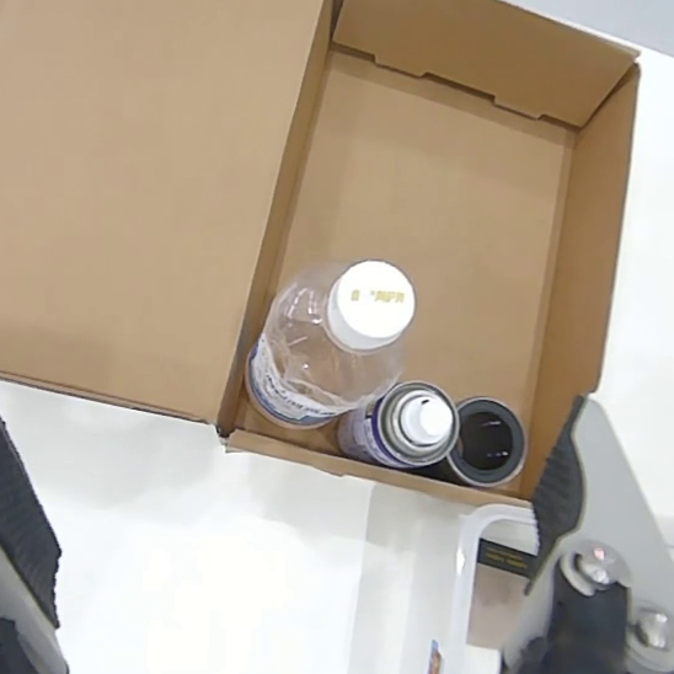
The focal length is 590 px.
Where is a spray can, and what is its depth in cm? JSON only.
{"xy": [407, 429], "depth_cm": 29.9}
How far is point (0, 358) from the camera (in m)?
0.33
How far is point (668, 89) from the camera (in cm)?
47.5
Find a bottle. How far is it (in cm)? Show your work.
Pixel: (320, 362)
Endpoints: (263, 329), (402, 356)
Apparent size = √((402 - 263)² + (356 - 329)²) = 142 px
Physical size ≈ 6.6 cm
Depth = focal length · physical size / apparent size = 590 · 6.6 / 142 = 27.4 cm
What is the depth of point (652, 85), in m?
0.47
